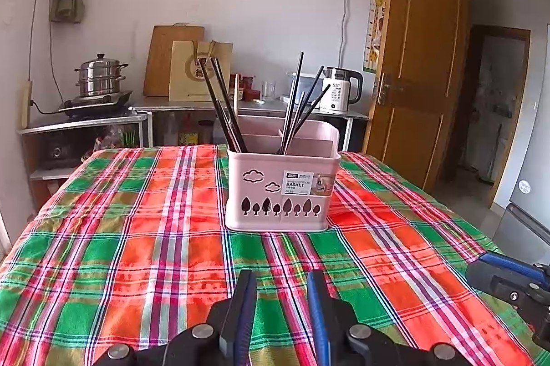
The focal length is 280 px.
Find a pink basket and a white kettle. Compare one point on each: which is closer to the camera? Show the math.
Pink basket: at (276, 193), depth ≈ 36.6 cm
White kettle: at (336, 101), depth ≈ 132.5 cm
Depths: 36.6 < 132.5
Closer: pink basket
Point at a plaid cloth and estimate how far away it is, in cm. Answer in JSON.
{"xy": [129, 255], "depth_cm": 29.4}
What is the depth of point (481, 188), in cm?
296.6
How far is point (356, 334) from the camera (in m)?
0.076
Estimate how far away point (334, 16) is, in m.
1.497
